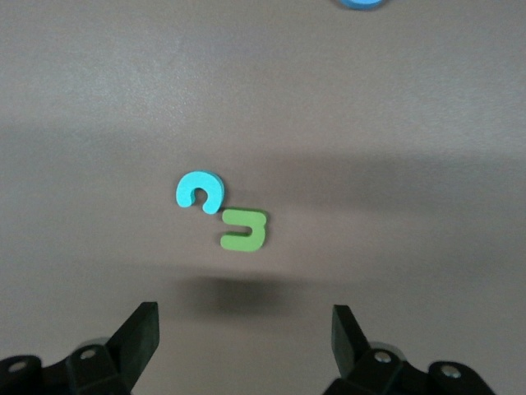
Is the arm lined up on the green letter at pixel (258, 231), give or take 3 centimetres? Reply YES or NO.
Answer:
NO.
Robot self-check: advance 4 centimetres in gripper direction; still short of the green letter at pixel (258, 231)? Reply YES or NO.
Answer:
NO.
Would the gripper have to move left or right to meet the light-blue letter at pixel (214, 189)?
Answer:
left
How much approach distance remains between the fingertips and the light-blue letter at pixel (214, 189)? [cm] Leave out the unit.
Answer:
1.3
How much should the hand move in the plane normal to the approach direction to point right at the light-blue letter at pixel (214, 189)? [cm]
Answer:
left: 1.7 and up: 6.7
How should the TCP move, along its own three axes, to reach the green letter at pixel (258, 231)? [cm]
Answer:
right: 0.6, up: 4.4 and forward: 1.7
